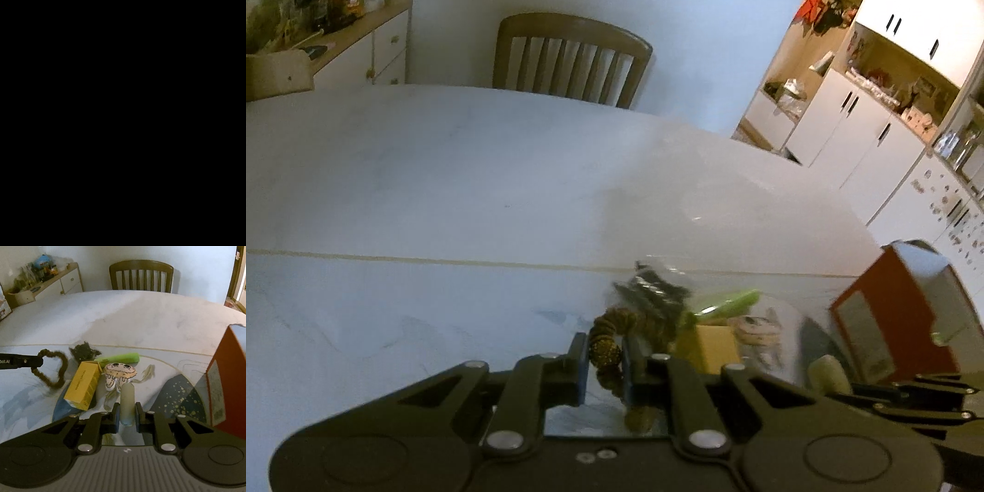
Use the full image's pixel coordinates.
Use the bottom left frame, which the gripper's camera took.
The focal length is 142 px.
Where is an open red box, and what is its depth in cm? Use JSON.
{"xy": [232, 382], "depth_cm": 13.3}
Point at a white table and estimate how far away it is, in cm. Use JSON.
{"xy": [128, 318], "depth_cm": 33.9}
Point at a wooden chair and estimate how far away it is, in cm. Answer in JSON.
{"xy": [141, 265], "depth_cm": 76.4}
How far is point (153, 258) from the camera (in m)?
0.761
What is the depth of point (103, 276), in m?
0.919
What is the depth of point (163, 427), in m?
0.073
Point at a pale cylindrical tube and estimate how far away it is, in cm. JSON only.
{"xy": [127, 403], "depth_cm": 12.0}
